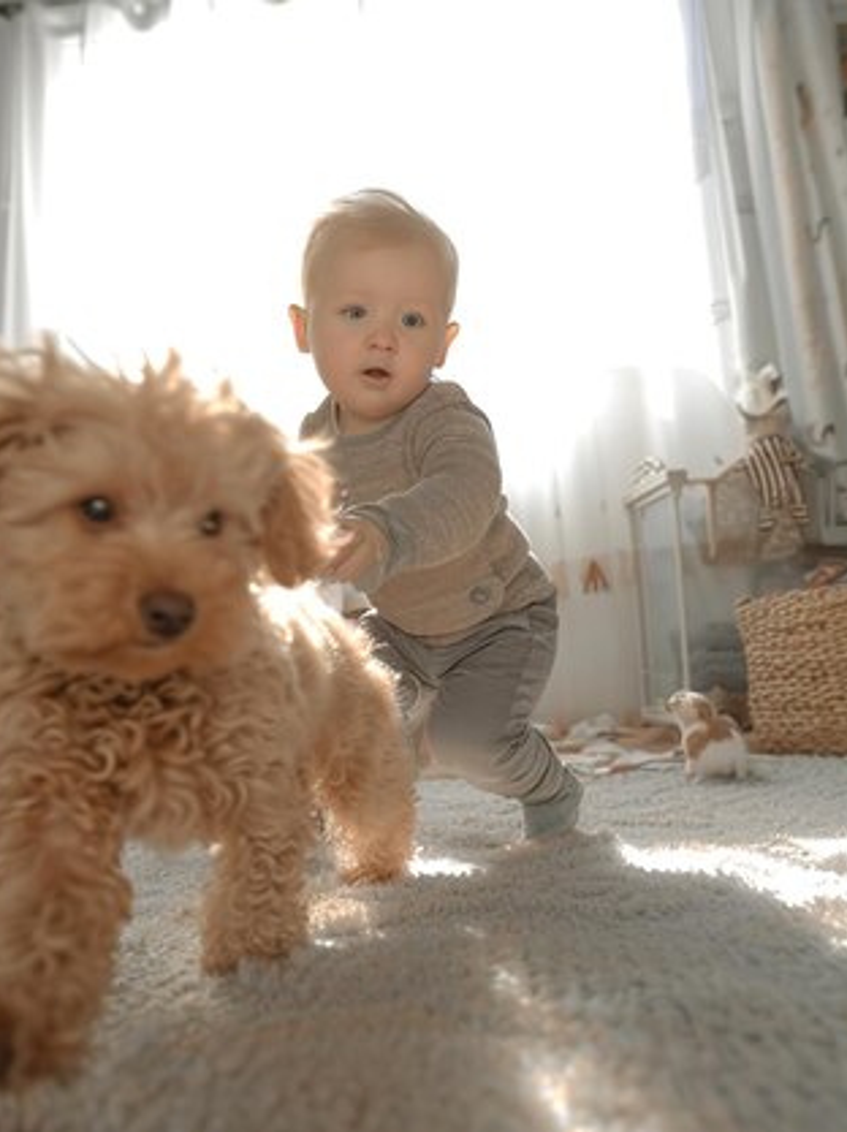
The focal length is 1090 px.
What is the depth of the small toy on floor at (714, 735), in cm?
205.6
